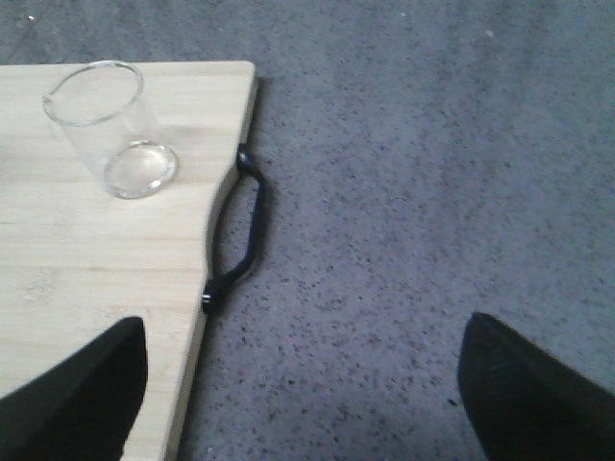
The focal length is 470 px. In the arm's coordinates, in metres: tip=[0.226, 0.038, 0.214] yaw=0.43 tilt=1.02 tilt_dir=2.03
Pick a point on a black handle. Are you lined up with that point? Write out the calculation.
Black handle: pixel (216, 287)
Where the gripper would land if it went straight down: (329, 446)
Gap right in the image ≈ -0.051 m
Gap up in the image ≈ 0.071 m
Image right, in the arm's axes = (cos(yaw), sin(yaw)) = (cos(0.43), sin(0.43)) = (0.909, 0.417)
Image up, in the arm's axes = (-sin(yaw), cos(yaw)) = (-0.417, 0.909)
Move = gap right * image right + gap up * image up = -0.051 * (0.909, 0.417) + 0.071 * (-0.417, 0.909) = (-0.076, 0.043) m
New position = tip + move = (0.226, 0.038) + (-0.076, 0.043) = (0.150, 0.081) m
Distance to move = sqrt((-0.076)^2 + 0.043^2) = 0.087 m
Lined up (within 0.02 m)? 0.087 >= 0.02, so no
